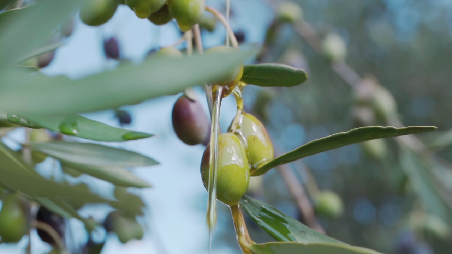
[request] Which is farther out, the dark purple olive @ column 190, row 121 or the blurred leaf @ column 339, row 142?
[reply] Between the dark purple olive @ column 190, row 121 and the blurred leaf @ column 339, row 142, the one lying at greater depth is the dark purple olive.
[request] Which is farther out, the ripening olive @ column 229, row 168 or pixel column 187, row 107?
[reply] Between the ripening olive @ column 229, row 168 and pixel column 187, row 107, the one lying at greater depth is pixel column 187, row 107.
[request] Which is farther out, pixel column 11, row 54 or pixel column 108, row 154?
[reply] Between pixel column 11, row 54 and pixel column 108, row 154, the one lying at greater depth is pixel column 108, row 154.
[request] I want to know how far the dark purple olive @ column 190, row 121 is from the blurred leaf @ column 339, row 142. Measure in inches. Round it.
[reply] A straight line from the dark purple olive @ column 190, row 121 to the blurred leaf @ column 339, row 142 would be 3 inches long.
